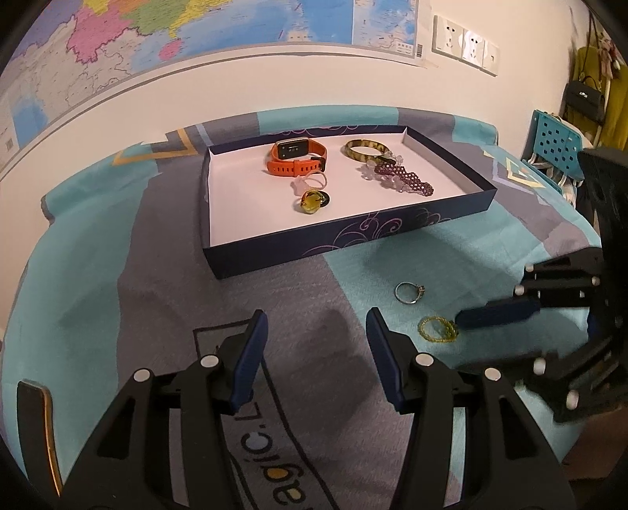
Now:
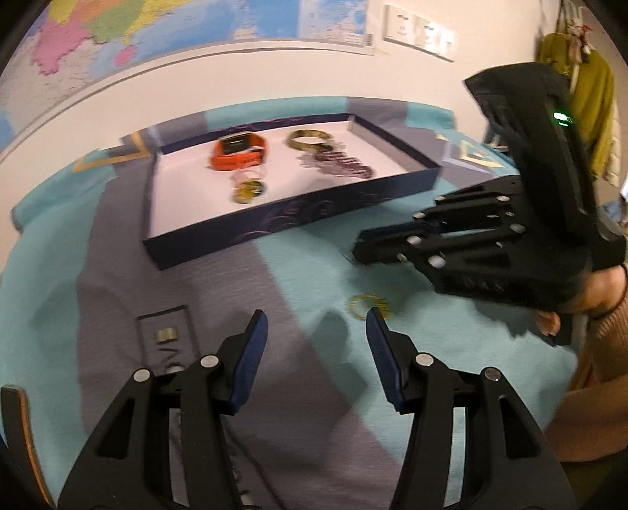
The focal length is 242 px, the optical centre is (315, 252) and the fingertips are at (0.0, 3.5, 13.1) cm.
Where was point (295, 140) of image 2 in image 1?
[354, 150]
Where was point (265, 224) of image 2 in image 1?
[335, 240]
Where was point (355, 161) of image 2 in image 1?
[414, 177]
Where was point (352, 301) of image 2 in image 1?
[422, 322]
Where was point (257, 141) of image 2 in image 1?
[316, 148]
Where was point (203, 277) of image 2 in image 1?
[268, 290]
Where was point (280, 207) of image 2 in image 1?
[354, 223]
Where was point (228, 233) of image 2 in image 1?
[297, 247]
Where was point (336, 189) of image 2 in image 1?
[405, 207]
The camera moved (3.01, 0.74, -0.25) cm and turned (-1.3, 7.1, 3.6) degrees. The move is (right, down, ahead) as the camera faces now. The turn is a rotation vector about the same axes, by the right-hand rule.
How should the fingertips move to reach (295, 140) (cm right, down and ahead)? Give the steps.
In image 1: (354, 150)
Lens distortion: too large to triangulate
Depth ≈ 29.0 cm
Right of the camera ≈ -2.6 cm
Down from the camera ≈ -14.6 cm
From the fingertips = (right, down, depth) − fingertips = (-2.6, -14.6, 29.0) − (0.0, 3.5, 13.1) = (-2.6, -18.1, 15.9) cm
If I closed now, would that point be between the fingertips? no
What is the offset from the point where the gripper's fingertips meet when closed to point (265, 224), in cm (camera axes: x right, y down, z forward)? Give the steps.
In image 1: (335, 240)
Lens distortion: small
Without the rotation = (335, 240) rotated by (1.3, -7.1, -3.6) degrees = (304, 234)
Shift in x = 304 − 265 = 39 px
Pixels from centre = 304 − 315 = -11 px
Depth = (focal length × move right − pixels from centre × move ahead) ÷ shift = (242 × 3.01 − (-11) × (-0.25)) ÷ 39 = (728.42 − 2.75) ÷ 39 = 725.67 ÷ 39 = 18.6 cm
Right of the camera = (x − centre x) × depth ÷ focal length = (265 − 315) × 18.6 ÷ 242 = -3.8 cm
Down from the camera = (y − centre y) × depth ÷ focal length = (224 − 252) × 18.6 ÷ 242 = -2.2 cm
From the fingertips = (right, down, depth) − fingertips = (-3.8, -2.2, 18.6) − (0.0, 3.5, 13.1) = (-3.8, -5.7, 5.5) cm
If I closed now, would that point be between the fingertips? no
